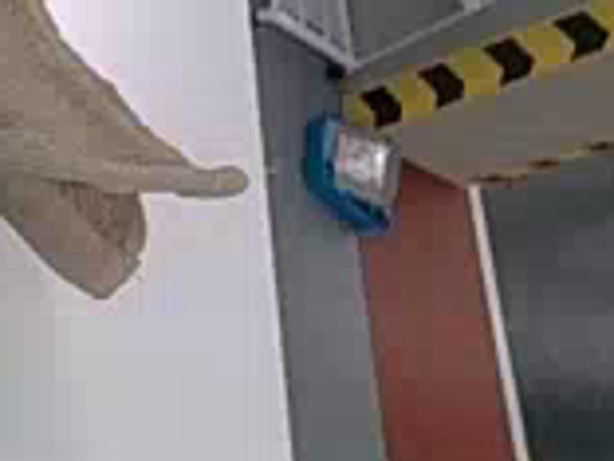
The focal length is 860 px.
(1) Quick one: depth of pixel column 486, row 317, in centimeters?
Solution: 298.4 centimeters
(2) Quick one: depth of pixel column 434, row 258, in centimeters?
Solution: 276.2 centimeters
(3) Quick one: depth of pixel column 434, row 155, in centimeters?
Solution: 264.5 centimeters
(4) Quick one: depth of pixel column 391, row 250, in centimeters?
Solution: 254.4 centimeters
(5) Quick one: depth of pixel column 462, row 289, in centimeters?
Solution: 287.5 centimeters
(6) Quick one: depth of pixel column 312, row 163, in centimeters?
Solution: 214.4 centimeters
